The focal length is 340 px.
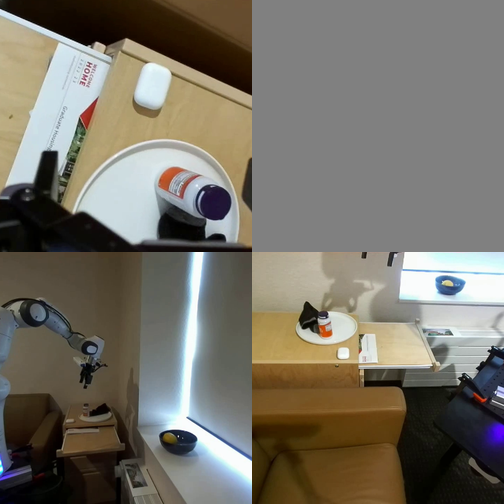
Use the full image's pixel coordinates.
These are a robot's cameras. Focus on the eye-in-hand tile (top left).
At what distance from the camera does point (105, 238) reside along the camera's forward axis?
0.088 meters

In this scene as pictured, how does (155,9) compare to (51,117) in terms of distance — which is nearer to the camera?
(51,117)

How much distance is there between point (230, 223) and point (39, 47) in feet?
1.290

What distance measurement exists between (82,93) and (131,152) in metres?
0.109

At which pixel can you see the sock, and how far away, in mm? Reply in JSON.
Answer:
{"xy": [179, 229], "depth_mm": 495}

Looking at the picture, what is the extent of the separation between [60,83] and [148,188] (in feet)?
0.637

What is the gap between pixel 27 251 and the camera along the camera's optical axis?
113 millimetres

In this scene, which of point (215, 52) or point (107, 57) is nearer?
point (107, 57)

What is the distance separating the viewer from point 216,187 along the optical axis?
41.0 centimetres

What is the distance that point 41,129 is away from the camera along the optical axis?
18.64 inches

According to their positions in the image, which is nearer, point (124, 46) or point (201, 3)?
point (124, 46)

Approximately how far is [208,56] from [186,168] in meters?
0.249

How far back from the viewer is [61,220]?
0.310ft

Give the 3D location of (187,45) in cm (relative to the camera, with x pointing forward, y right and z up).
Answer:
(64.3, 11.1, 14.7)

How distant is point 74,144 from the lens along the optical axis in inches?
19.32

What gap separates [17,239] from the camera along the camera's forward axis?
111 millimetres

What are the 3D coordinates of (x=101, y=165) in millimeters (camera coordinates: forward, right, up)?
(458, -33, -53)

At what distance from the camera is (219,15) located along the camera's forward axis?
1.848ft
